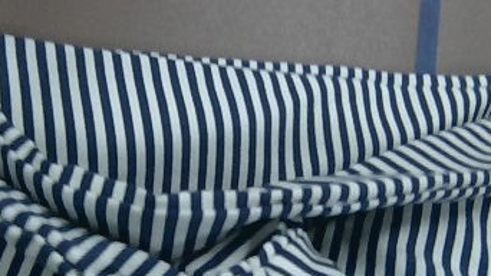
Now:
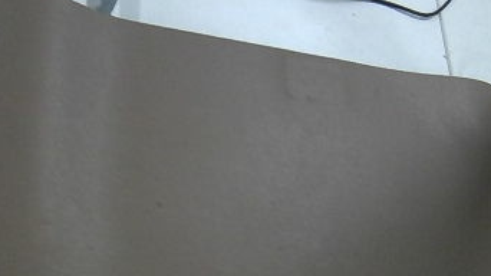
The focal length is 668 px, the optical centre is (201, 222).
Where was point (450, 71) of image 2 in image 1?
out of view
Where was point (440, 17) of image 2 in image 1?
out of view
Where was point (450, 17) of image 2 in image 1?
out of view
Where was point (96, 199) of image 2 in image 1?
out of view
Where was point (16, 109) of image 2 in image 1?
out of view
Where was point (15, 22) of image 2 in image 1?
out of view
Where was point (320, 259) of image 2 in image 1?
out of view
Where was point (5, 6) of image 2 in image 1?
out of view
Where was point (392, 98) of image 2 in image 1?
out of view
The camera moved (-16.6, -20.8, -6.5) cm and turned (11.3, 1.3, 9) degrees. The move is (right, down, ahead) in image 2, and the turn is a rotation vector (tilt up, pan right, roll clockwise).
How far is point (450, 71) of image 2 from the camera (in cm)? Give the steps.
Match in image 1: out of view, so can't triangulate
Depth by eye ≈ 60.3 cm
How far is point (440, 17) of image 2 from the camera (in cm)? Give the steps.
Match in image 1: out of view, so can't triangulate
Depth by eye ≈ 62.6 cm
